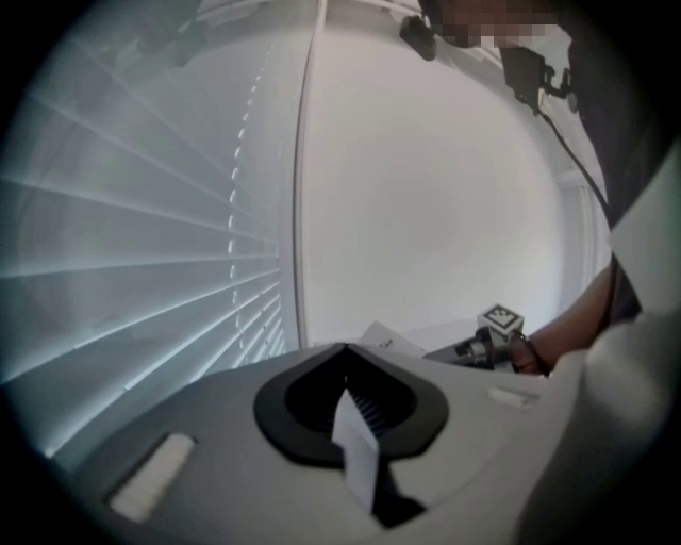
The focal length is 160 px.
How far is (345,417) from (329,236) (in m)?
0.52

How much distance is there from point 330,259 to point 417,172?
48.2cm

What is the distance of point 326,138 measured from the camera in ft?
1.62

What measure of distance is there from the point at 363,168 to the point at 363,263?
0.35 m

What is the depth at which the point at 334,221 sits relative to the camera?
0.54 metres

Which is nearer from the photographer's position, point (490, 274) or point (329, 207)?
point (329, 207)

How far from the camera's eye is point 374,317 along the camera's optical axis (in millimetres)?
595

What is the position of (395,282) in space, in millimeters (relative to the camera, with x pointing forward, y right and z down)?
(583, 201, 42)

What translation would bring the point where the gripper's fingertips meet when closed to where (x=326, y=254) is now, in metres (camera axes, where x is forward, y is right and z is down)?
(0.439, -0.061, -0.110)

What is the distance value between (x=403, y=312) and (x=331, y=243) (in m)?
0.39

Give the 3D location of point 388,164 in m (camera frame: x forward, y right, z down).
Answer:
(0.526, 0.177, -0.402)

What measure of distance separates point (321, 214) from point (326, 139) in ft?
0.96

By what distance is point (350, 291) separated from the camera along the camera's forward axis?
57.3 centimetres

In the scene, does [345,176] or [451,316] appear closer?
[345,176]

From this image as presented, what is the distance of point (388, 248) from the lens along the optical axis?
1.855ft

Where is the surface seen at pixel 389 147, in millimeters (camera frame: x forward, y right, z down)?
(517, 186, -480)

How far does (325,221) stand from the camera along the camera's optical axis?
0.53 meters

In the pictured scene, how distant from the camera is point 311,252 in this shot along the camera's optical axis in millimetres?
543

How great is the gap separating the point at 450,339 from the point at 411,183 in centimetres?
64.3

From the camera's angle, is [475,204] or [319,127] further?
[475,204]

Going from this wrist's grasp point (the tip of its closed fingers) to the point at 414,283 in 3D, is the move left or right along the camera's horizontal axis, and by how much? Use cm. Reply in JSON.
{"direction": "right", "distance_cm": 27.5}

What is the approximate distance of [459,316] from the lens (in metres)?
0.64

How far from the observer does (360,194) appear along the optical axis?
1.744ft

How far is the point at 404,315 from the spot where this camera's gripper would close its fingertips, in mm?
566

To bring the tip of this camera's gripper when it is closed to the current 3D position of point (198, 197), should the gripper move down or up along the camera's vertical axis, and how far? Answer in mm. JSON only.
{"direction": "up", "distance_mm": 144}
